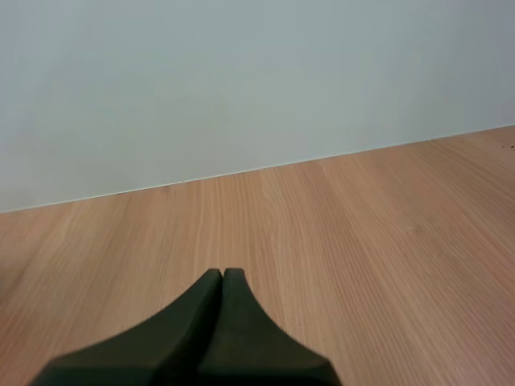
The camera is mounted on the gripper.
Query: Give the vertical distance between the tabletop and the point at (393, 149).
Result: about 0.0 cm
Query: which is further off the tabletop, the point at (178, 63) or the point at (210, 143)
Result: the point at (178, 63)
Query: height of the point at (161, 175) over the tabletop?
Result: about 1.5 cm
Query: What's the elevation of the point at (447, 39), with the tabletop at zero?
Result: about 13.0 cm
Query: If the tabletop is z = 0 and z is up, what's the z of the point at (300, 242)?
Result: about 0.0 cm
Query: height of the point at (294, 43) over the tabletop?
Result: about 15.4 cm
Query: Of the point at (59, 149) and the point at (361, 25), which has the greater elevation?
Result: the point at (361, 25)
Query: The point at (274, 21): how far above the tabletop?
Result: about 17.9 cm
